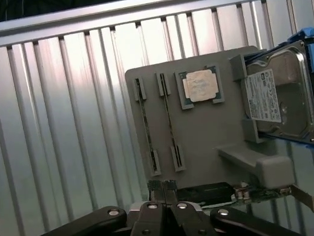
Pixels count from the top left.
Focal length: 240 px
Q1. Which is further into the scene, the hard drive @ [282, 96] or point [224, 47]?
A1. Point [224, 47] is deeper.

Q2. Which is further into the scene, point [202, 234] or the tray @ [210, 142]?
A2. The tray @ [210, 142] is deeper.

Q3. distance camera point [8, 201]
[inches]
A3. 14.1 inches or so.

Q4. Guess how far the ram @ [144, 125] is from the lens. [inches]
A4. Somewhere near 13.9 inches.

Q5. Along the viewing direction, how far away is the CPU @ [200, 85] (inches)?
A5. Looks like 13.7 inches.

